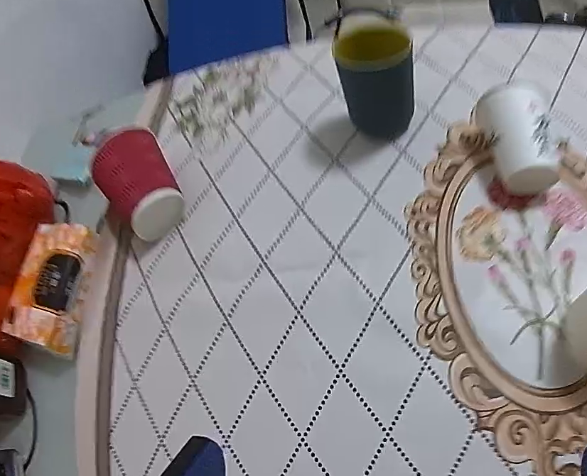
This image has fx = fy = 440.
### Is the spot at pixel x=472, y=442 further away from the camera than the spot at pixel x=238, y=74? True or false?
False

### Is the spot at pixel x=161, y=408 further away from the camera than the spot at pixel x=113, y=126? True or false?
False

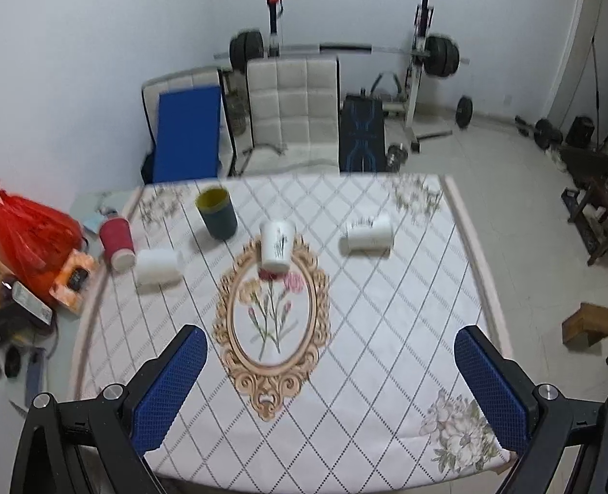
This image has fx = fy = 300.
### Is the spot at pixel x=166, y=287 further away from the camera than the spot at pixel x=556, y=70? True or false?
False

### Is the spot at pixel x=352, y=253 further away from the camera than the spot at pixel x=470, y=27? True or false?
False

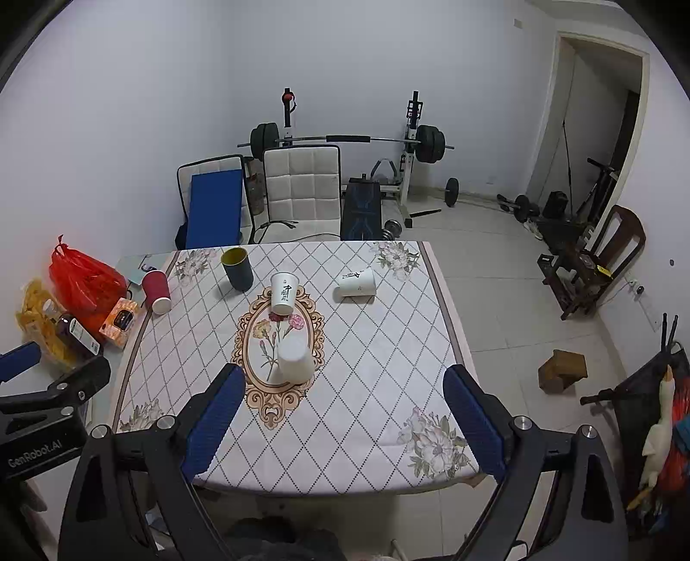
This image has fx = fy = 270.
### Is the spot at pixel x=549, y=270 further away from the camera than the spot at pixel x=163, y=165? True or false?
True

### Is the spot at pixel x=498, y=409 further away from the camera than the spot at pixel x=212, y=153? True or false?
False

